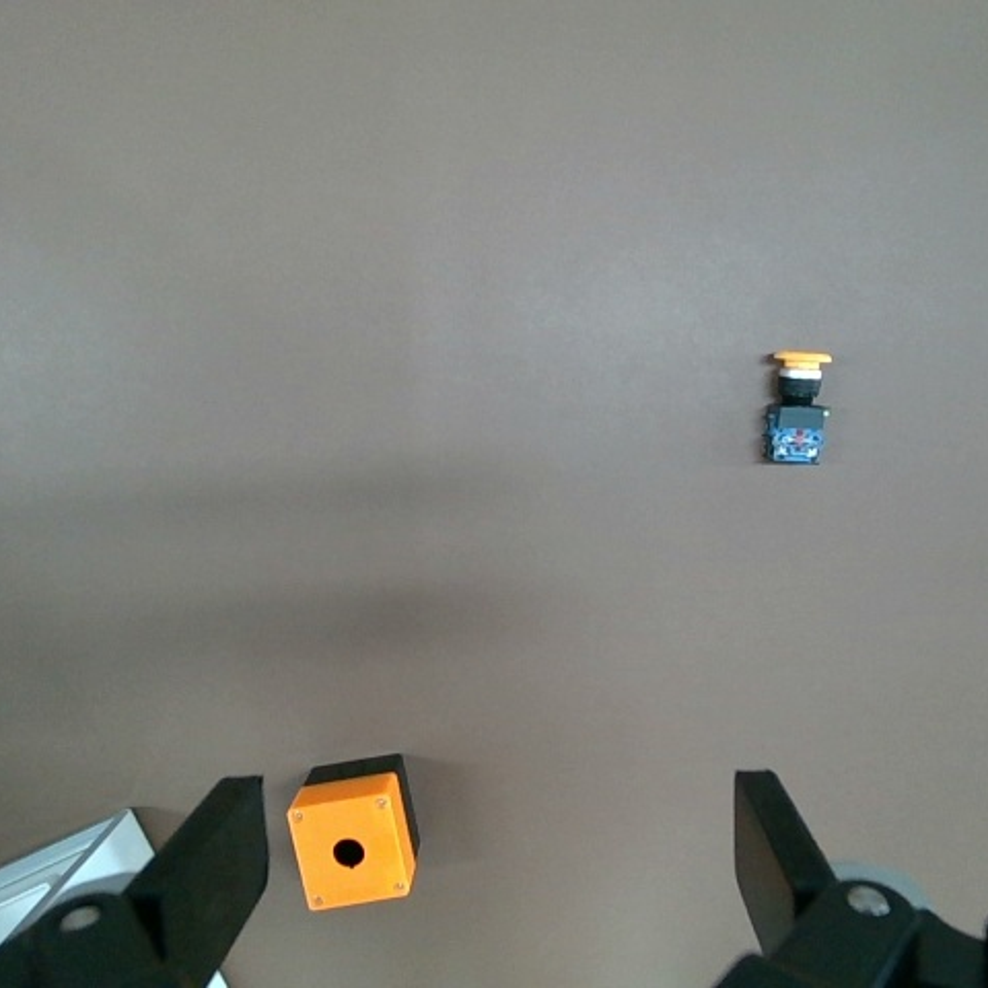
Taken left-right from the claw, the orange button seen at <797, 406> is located 18.5 cm to the right.
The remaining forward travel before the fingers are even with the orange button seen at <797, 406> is 39.7 cm.
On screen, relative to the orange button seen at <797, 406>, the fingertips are lower.
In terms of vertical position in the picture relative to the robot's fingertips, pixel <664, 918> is further down.
